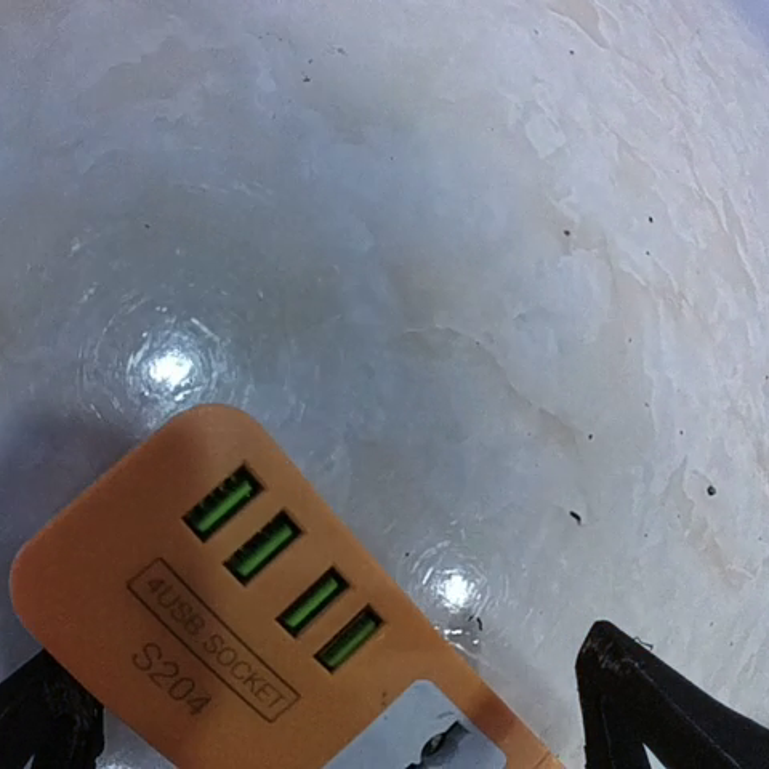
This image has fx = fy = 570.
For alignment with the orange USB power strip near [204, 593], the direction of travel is left.
